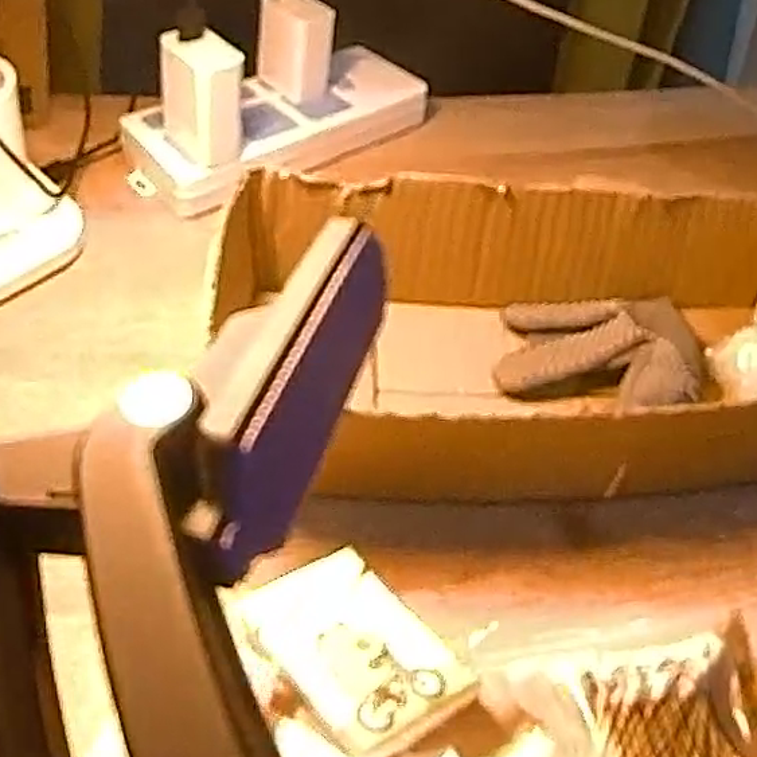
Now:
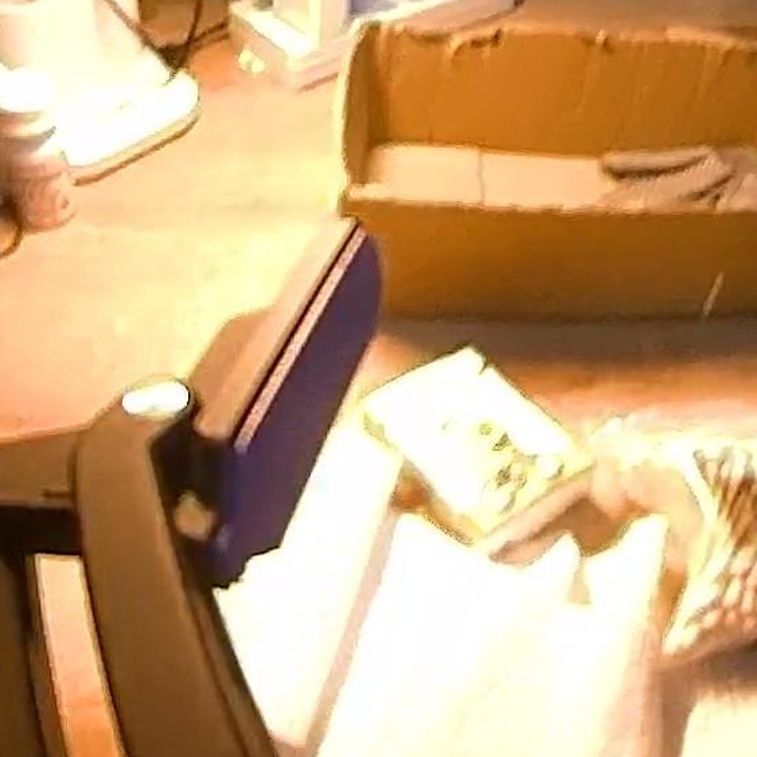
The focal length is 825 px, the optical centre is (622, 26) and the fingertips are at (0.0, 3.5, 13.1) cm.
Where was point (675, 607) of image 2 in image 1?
out of view
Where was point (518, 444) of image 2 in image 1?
[398, 659]
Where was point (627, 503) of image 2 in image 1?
[517, 711]
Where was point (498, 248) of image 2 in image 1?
[378, 446]
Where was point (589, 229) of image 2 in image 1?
[476, 433]
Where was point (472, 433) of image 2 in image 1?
[350, 647]
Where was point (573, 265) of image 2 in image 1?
[460, 462]
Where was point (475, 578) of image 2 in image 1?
out of view
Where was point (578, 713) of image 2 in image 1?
out of view
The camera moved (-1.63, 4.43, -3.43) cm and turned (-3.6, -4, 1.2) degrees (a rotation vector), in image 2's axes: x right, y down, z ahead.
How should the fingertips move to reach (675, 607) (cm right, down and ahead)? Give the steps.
In image 1: out of view, so can't triangulate
Estimated depth ≈ 19.4 cm
Right of the camera ≈ 1.5 cm
Down from the camera ≈ 16.7 cm
From the fingertips = (right, down, depth) - fingertips = (1.5, 16.7, 19.4) - (0.0, 3.5, 13.1) = (1.5, 13.2, 6.3) cm
Is that point where the fingertips would close? no
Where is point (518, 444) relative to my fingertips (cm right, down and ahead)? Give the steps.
In image 1: (398, 659)
Lens distortion: too large to triangulate
Estimated depth ≈ 22.9 cm
Right of the camera ≈ -3.2 cm
Down from the camera ≈ 12.8 cm
From the fingertips = (right, down, depth) - fingertips = (-3.2, 12.8, 22.9) - (0.0, 3.5, 13.1) = (-3.2, 9.3, 9.8) cm
Is that point where the fingertips would close? no
